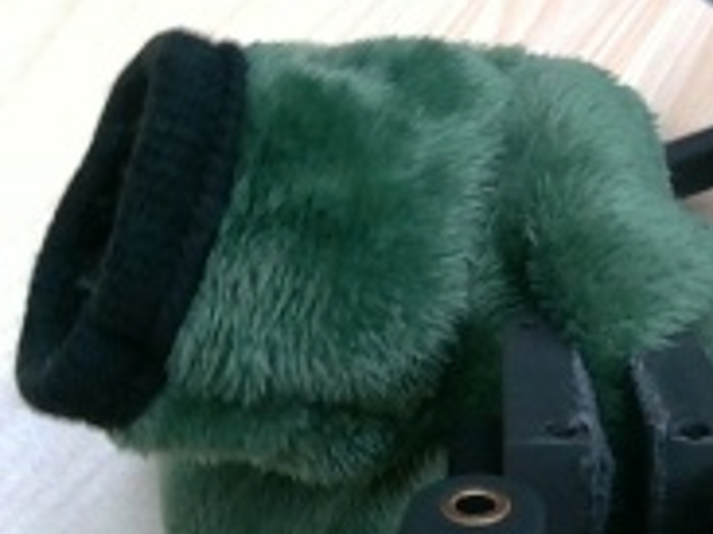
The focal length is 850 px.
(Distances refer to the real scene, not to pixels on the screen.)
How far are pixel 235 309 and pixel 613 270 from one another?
0.045 meters

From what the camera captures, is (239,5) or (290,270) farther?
(239,5)

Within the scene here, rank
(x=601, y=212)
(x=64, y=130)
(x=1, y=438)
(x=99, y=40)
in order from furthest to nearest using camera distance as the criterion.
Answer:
(x=99, y=40), (x=64, y=130), (x=1, y=438), (x=601, y=212)

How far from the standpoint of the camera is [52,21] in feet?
0.903

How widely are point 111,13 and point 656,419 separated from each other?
0.808 feet

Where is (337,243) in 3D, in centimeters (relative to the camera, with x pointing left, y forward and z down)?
(0.2, 10.6, -0.3)

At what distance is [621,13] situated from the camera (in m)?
0.345

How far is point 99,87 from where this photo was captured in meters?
0.265

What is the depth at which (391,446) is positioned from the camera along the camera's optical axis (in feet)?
0.375

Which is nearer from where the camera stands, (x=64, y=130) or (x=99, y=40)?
(x=64, y=130)

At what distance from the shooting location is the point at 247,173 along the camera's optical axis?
10.9 cm

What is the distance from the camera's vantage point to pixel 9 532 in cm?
19.5

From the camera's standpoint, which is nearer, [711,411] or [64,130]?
[711,411]

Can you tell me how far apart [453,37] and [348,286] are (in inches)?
9.00

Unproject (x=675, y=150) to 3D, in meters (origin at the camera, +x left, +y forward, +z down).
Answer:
(-0.105, 0.267, -0.039)

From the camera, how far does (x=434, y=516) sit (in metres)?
0.069

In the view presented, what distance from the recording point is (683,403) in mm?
80

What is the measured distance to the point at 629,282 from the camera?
9.6cm

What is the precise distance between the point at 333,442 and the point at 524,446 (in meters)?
0.039

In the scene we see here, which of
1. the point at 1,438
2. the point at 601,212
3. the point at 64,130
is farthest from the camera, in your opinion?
the point at 64,130

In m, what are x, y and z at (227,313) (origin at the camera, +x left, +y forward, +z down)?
(0.014, 0.103, 0.006)
